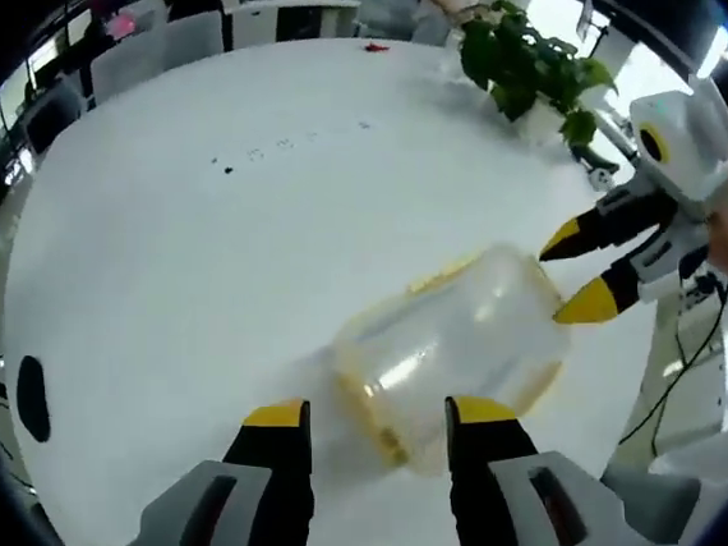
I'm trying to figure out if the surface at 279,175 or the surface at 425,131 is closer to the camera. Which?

surface at 279,175

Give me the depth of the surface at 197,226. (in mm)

242

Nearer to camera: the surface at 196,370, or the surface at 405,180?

surface at 196,370

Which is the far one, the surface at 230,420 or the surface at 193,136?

surface at 193,136

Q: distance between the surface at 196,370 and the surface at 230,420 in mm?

49

